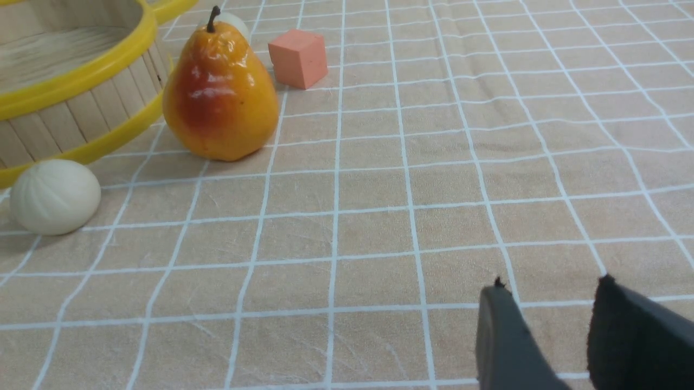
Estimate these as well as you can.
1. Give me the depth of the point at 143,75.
0.415 m
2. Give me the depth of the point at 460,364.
0.242 m
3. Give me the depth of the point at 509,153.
0.358 m
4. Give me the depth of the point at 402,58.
0.484 m
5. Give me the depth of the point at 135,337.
0.271 m
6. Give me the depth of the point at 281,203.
0.341 m
